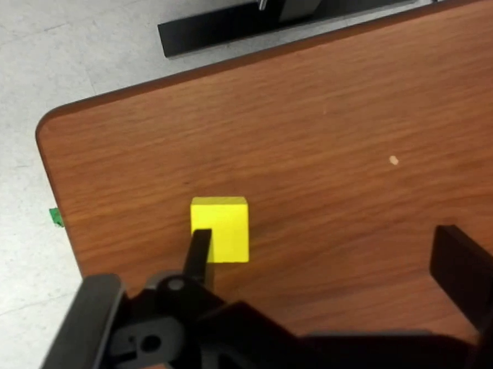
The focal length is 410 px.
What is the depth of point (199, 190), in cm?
23.8
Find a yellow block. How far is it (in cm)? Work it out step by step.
Position in the image: (218, 213)
Edges: (219, 196), (220, 262)
Apparent span = √((220 − 219)² + (262 − 196)²) = 66 px
Physical span ≈ 3.8 cm
Distance = focal length × physical span / apparent span = 410 × 3.8 / 66 = 23.6 cm
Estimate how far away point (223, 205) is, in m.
0.225
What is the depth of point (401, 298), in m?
0.253
